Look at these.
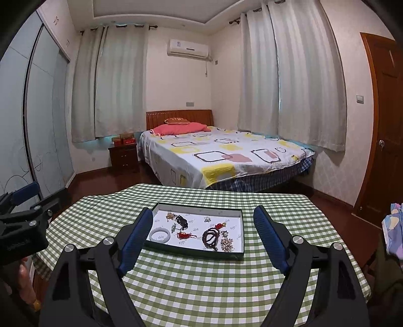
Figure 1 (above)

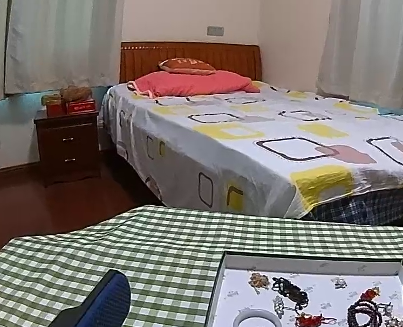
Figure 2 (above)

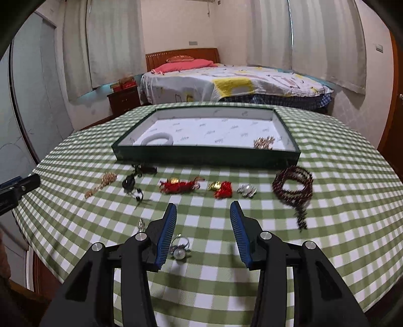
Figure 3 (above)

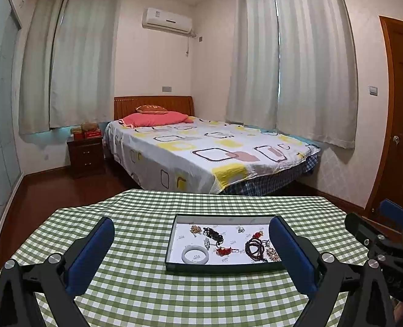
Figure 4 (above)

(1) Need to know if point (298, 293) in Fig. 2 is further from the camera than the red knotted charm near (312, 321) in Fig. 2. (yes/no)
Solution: Yes.
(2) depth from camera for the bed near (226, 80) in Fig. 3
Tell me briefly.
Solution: Close to 0.61 m.
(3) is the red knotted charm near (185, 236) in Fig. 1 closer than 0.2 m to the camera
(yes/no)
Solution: No.
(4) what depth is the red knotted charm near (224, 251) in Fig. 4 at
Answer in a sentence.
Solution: The camera is 0.46 m from the red knotted charm near (224, 251) in Fig. 4.
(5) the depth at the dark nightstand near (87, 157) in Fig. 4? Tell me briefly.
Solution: Looks like 1.98 m.
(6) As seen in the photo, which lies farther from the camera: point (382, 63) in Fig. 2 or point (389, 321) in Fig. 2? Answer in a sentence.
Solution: My answer is point (382, 63) in Fig. 2.
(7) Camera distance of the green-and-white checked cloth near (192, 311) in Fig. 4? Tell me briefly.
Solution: Close to 0.29 m.
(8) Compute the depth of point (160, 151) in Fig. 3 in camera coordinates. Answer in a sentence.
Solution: Point (160, 151) in Fig. 3 sits about 0.24 m away.
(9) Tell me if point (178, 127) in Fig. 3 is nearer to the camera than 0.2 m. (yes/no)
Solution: No.
